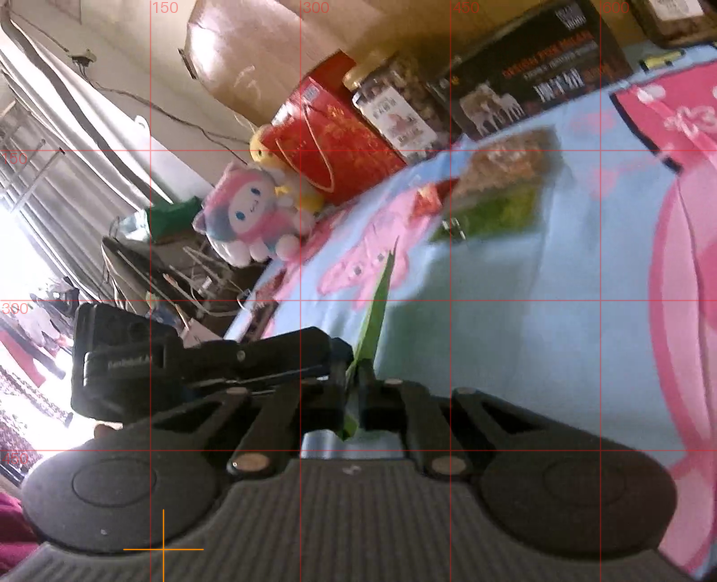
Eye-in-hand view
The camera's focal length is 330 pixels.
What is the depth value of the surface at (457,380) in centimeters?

15.1cm

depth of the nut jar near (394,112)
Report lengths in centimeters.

37.0cm

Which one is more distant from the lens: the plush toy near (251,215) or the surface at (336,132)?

The plush toy near (251,215)

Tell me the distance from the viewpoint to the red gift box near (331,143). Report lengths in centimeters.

47.8cm

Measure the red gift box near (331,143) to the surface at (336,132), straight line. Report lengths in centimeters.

2.5cm

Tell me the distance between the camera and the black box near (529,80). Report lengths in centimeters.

22.7cm

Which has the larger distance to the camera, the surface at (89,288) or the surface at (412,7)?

The surface at (89,288)

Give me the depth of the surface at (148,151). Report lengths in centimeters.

81.7cm

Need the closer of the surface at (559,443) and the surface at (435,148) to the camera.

The surface at (559,443)

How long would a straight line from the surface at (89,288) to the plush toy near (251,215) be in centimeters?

154.6cm

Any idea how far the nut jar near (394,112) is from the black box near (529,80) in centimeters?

18.0cm

